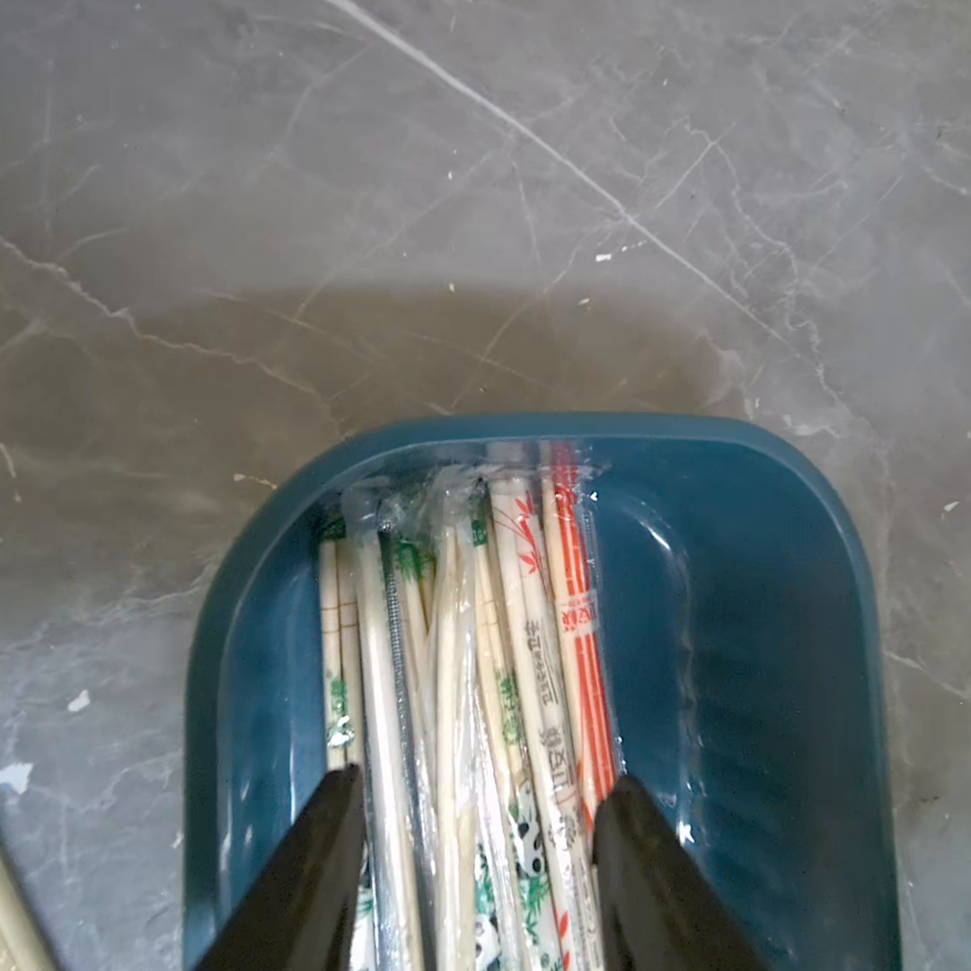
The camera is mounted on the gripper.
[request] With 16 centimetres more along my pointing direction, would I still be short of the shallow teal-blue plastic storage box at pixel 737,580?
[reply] no
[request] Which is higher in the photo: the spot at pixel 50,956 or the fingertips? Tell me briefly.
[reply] The fingertips are higher in the photo.
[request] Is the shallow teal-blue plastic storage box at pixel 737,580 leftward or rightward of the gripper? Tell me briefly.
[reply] That's right.
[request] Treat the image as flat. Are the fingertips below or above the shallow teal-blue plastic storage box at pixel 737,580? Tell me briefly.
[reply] In the image, the fingertips are below the shallow teal-blue plastic storage box at pixel 737,580.
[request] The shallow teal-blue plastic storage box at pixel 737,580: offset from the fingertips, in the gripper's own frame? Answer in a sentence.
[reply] Move the gripper 8.3 centimetres to the right, 2.5 centimetres down and 8.9 centimetres forward.
